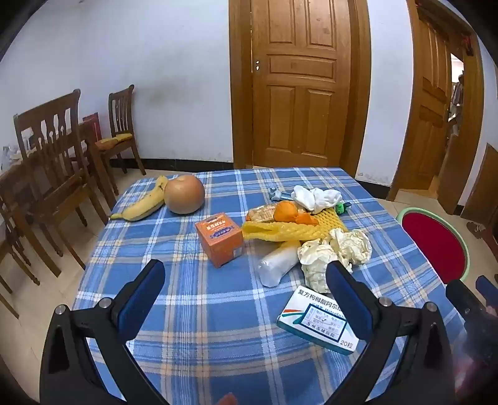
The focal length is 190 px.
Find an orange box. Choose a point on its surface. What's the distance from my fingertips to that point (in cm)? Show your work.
Where the fingertips would meet: pixel (246, 256), depth ≈ 13.1 cm
Orange box: pixel (222, 241), depth ≈ 21.6 cm
Forward = object depth − fingertip depth = 21.6 − 13.1 = 8.5 cm
Right of the fingertips ≈ -2.8 cm
Down from the fingertips ≈ 0.5 cm
Straight-line distance = √(forward² + right² + down²) = √(8.5² + (-2.8)² + 0.5²) = 9.0 cm
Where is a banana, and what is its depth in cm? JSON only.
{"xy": [152, 201], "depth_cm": 31.2}
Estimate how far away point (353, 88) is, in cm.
102.1
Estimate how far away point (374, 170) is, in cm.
122.2
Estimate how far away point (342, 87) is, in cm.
111.9
